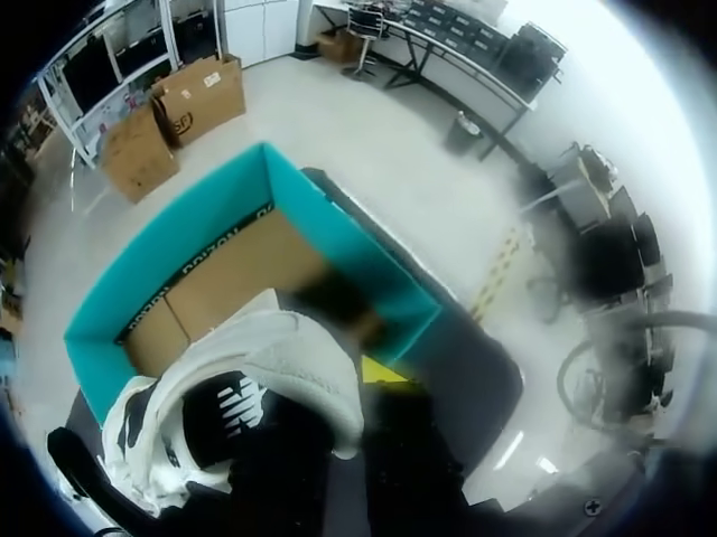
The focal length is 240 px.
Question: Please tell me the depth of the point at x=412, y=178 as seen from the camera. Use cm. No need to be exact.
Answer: 150 cm

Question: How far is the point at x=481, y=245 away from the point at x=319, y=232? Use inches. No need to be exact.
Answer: 58 in

